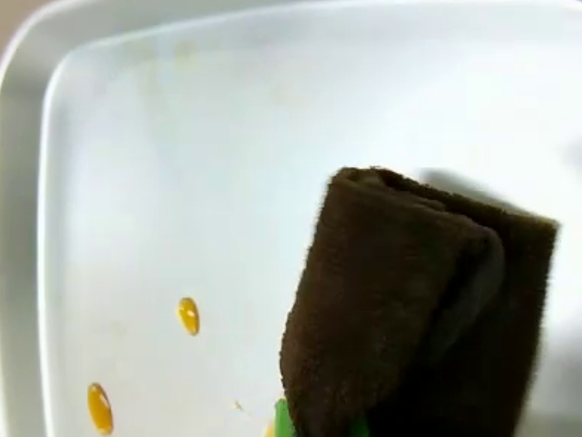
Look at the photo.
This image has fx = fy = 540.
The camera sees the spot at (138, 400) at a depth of 23.0 cm.
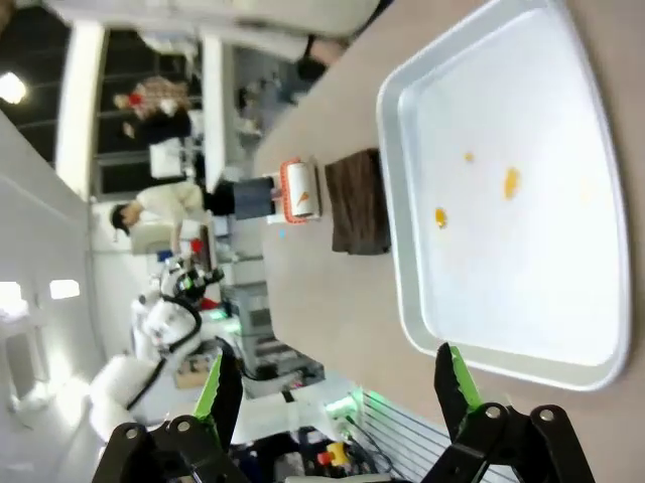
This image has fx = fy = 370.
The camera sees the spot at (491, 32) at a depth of 30.0 cm.
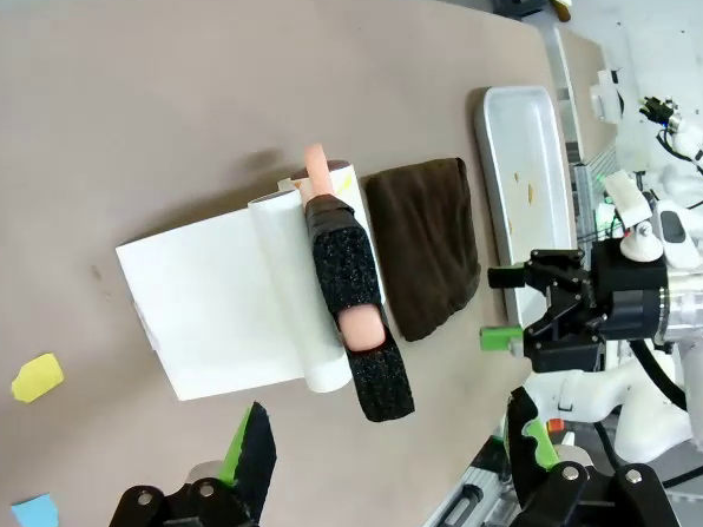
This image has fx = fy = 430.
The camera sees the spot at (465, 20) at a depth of 50.3 cm.
